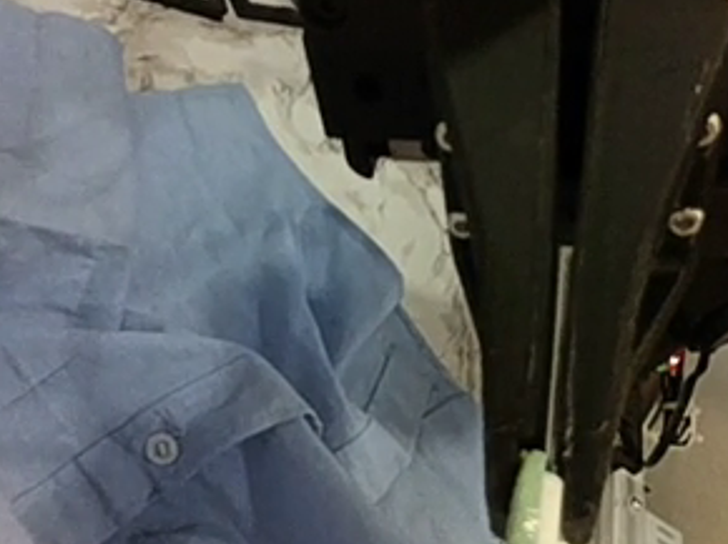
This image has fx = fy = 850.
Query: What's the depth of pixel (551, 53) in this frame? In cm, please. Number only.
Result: 11.4
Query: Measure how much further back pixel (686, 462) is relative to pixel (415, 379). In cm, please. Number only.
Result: 14.9
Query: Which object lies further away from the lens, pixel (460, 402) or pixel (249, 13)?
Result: pixel (249, 13)
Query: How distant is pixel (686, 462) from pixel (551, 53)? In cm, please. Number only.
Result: 54.7
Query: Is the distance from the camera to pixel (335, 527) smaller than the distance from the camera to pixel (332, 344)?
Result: yep
